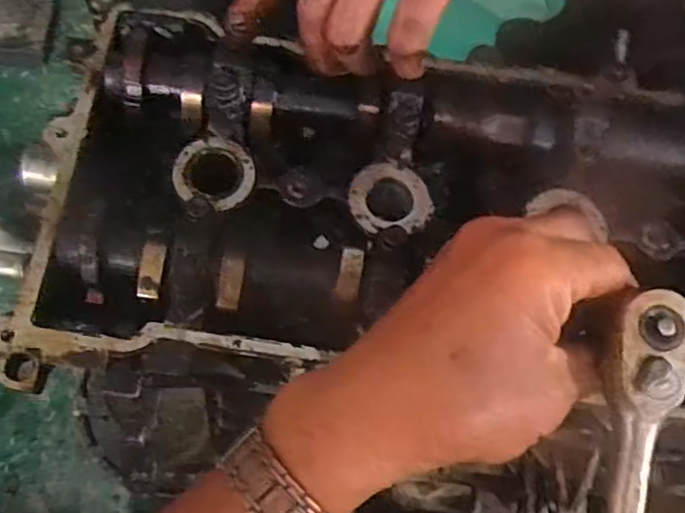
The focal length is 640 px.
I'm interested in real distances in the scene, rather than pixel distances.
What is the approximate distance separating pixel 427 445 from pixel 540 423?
41 millimetres

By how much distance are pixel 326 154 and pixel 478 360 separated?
0.504 ft

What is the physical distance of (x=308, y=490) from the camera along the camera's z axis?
0.21m

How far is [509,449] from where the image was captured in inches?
8.70

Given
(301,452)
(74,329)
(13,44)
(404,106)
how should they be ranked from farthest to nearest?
(13,44), (404,106), (74,329), (301,452)

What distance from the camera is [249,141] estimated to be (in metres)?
0.33

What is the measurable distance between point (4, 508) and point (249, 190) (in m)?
0.60

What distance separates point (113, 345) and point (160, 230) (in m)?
0.06

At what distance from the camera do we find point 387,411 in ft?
0.71

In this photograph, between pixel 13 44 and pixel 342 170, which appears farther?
pixel 13 44

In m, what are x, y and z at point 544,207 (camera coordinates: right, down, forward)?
(0.099, -0.024, 0.335)

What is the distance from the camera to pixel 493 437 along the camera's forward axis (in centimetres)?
21.8

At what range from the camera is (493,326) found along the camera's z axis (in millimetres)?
218

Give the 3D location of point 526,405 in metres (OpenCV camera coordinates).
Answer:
(0.061, 0.050, 0.223)

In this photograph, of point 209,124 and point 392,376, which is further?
point 209,124

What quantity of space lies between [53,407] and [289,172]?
0.57 meters

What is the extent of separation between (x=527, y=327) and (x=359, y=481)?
7.6 centimetres

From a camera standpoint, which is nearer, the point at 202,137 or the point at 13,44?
the point at 202,137

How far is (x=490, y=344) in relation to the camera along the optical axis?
217 mm

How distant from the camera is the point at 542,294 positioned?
0.22m

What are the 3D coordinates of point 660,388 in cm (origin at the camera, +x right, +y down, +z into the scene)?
(10.9, 4.6, 23.7)

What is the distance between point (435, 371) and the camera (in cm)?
21.7

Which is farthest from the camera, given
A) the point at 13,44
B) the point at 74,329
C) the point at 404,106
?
the point at 13,44
